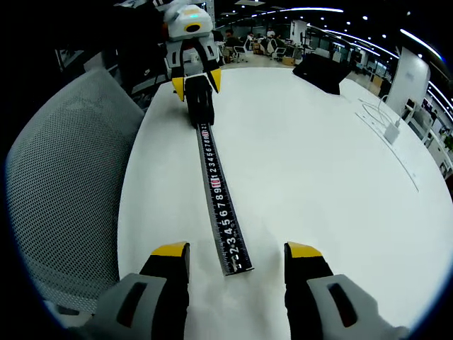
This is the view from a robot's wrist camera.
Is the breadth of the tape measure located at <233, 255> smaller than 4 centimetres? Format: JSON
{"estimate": true}
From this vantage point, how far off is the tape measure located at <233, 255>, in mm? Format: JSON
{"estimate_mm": 121}
